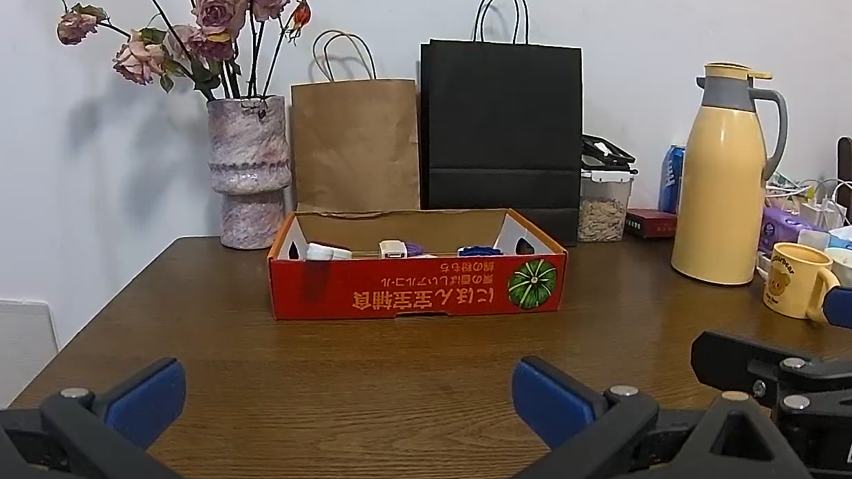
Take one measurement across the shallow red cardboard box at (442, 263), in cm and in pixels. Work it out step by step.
Physical size: about 32.8 cm
Endpoints: (268, 266), (566, 261)
Size in pixels = sqrt((566 - 268)^2 + (266 - 261)^2) = 298 px
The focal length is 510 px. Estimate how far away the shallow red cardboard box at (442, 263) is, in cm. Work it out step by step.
Depth = focal length * physical size / size in pixels = 510 * 32.8 / 298 = 56.1 cm
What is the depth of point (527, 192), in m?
0.784
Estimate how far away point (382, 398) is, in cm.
40.7
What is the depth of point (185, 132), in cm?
88.2
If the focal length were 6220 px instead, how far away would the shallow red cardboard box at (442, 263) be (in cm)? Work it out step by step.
Depth = focal length * physical size / size in pixels = 6220 * 32.8 / 298 = 684.6 cm
